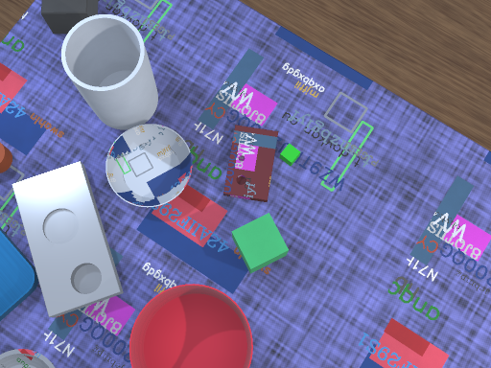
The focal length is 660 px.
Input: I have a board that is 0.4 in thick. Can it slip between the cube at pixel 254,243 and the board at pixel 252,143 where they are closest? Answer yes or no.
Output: Yes
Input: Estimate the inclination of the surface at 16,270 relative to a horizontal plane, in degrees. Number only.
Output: 0
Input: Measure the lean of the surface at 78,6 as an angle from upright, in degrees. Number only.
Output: 90
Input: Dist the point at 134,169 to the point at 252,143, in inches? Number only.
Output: 5.5
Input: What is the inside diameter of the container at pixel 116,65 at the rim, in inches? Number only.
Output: 2.9
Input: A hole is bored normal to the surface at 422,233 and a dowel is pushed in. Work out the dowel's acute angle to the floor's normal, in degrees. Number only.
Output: 0
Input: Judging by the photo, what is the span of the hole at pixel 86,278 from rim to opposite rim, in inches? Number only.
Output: 1.3
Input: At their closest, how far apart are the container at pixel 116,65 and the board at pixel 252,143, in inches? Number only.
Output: 3.8
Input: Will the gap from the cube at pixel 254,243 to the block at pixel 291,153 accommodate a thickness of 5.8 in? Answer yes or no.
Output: No
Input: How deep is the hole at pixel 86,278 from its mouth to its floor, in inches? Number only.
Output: 0.6
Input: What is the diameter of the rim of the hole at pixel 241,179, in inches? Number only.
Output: 0.4
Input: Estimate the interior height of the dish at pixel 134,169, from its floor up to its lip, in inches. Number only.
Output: 0.8
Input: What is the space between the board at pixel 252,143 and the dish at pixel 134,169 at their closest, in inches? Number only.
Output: 1.6
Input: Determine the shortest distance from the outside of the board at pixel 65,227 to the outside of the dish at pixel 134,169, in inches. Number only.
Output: 1.0
